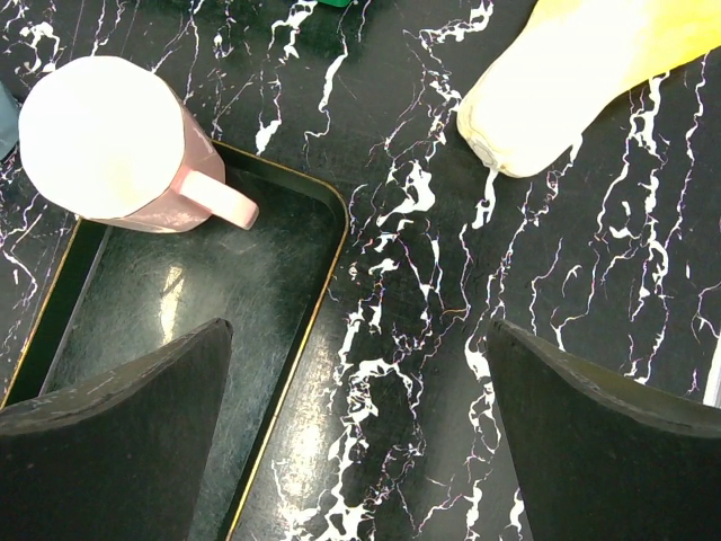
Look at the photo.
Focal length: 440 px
- pixel x=91, y=47 z-depth: 33.9 centimetres
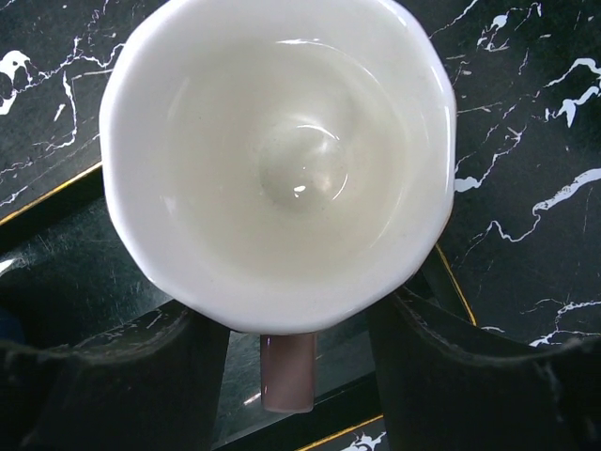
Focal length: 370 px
- pixel x=486, y=298 z-depth: 20.1 centimetres
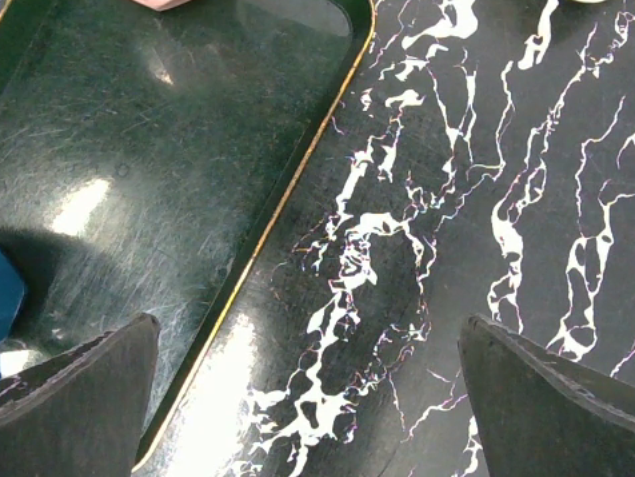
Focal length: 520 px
- pixel x=408, y=169 z-depth: 31.8 centimetres
